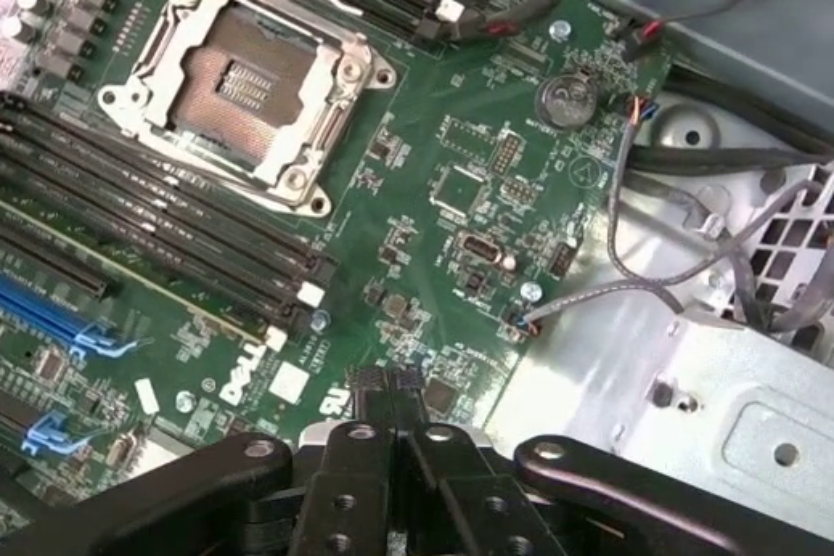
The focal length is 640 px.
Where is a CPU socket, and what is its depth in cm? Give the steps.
Location: (245, 82)
Opposite edges: (155, 30), (344, 126)
Span in pixels = √((344 − 155)² + (126 − 30)²) = 212 px
Physical span ≈ 8.3 cm
Depth = focal length × physical span ÷ span in pixels = 640 × 8.3 ÷ 212 = 25.1 cm
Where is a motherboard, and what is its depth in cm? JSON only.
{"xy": [177, 169], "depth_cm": 24.9}
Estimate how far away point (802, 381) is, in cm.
15.9
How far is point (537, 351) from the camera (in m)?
0.255
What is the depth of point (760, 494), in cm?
15.9
